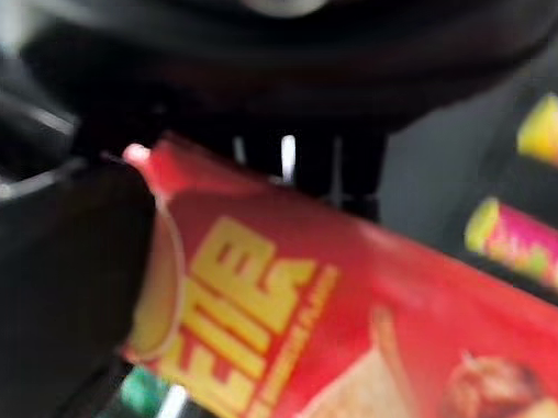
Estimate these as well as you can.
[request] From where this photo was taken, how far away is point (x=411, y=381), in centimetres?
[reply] 6.8 cm
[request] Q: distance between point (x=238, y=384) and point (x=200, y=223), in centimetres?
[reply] 3.8 cm
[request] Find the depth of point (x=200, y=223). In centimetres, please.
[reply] 8.0 cm
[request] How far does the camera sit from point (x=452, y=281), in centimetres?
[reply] 7.2 cm
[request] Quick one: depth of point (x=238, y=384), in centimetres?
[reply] 7.6 cm
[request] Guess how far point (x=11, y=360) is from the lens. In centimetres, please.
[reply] 6.3 cm
